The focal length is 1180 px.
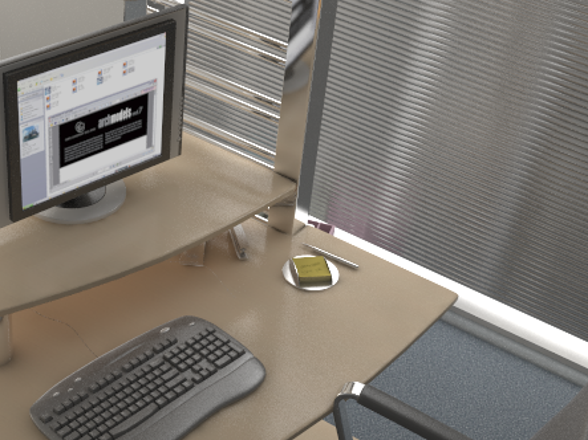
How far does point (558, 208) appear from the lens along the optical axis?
3.51m

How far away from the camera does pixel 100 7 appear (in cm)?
409

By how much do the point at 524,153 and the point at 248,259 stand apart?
1.10 metres

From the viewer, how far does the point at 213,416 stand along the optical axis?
7.63 feet

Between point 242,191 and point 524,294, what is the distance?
1340 mm

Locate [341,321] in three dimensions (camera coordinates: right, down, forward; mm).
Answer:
(104, 225, 2611)

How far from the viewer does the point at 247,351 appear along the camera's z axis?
2.47 metres

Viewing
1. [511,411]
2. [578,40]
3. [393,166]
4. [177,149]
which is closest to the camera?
[177,149]

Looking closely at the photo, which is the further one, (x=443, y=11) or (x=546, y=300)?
(x=546, y=300)

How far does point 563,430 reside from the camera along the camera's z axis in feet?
6.85

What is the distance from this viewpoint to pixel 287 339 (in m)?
2.54

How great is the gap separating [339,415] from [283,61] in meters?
0.81

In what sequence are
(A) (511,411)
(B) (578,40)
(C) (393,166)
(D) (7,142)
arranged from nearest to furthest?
1. (D) (7,142)
2. (B) (578,40)
3. (A) (511,411)
4. (C) (393,166)

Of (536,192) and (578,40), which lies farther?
(536,192)

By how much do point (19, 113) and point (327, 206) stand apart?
1.84m

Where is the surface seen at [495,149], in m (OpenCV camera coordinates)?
(0.59, -0.21, 3.54)

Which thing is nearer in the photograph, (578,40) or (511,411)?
(578,40)

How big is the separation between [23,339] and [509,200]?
1.70 m

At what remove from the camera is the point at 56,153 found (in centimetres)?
242

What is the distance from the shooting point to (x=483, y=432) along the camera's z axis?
3.42m

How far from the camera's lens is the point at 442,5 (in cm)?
343

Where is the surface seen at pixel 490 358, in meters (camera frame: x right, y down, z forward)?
(0.60, 0.43, 3.69)

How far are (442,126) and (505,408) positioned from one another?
861mm
